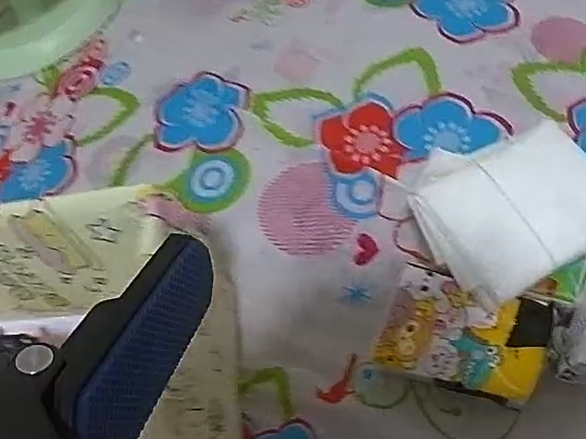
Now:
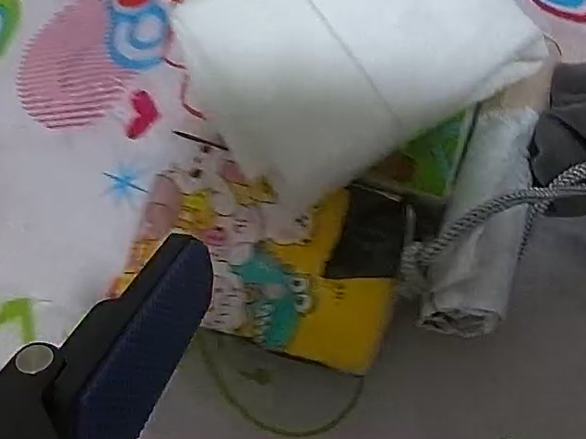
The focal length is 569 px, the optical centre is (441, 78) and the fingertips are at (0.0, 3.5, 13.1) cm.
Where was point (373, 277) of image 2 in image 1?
[535, 346]
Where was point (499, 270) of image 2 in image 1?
out of view
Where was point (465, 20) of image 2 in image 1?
out of view
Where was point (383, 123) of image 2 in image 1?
[544, 260]
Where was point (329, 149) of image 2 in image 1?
[515, 275]
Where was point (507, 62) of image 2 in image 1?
out of view
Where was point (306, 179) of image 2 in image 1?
[502, 292]
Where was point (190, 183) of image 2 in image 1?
[420, 294]
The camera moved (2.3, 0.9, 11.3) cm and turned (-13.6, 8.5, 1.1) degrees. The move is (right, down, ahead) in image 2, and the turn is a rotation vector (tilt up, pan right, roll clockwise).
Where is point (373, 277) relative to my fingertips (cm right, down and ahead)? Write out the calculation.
Match in image 1: (535, 346)
Lens distortion: too large to triangulate
Depth by eye ≈ 13.5 cm
Right of the camera ≈ -1.7 cm
Down from the camera ≈ 5.0 cm
From the fingertips = (right, down, depth) - fingertips = (-1.7, 5.0, 13.5) - (0.0, 3.5, 13.1) = (-1.7, 1.5, 0.4) cm
Between the fingers? maybe
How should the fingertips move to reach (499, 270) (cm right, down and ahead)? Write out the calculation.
Match in image 1: out of view, so can't triangulate
Depth by eye ≈ 13.6 cm
Right of the camera ≈ 1.5 cm
Down from the camera ≈ 4.8 cm
From the fingertips = (right, down, depth) - fingertips = (1.5, 4.8, 13.6) - (0.0, 3.5, 13.1) = (1.5, 1.3, 0.5) cm
Between the fingers? maybe
